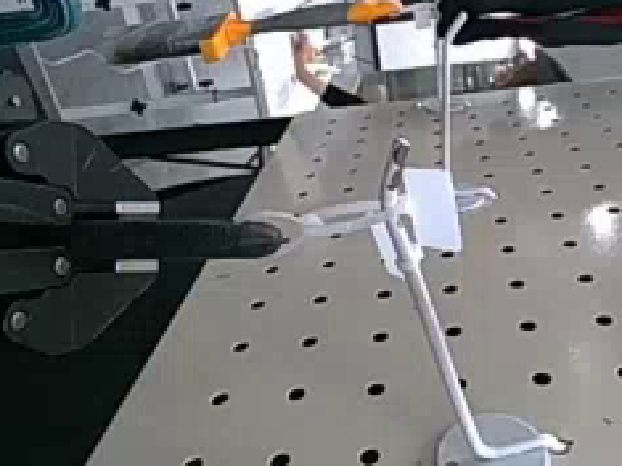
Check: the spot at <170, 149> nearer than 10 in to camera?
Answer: no
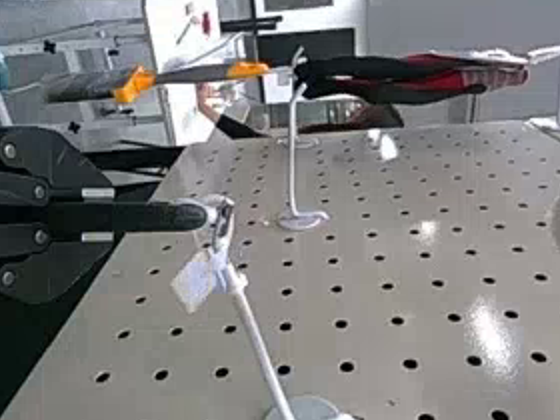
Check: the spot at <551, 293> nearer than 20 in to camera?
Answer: yes
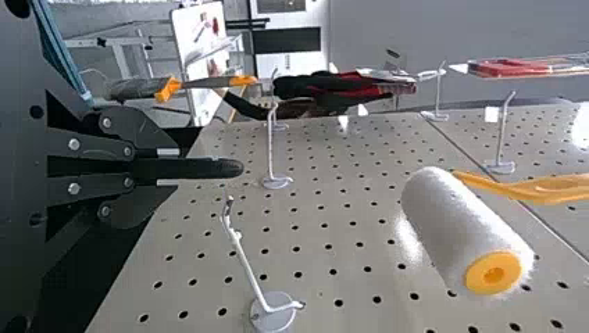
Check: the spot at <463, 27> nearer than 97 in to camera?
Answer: no
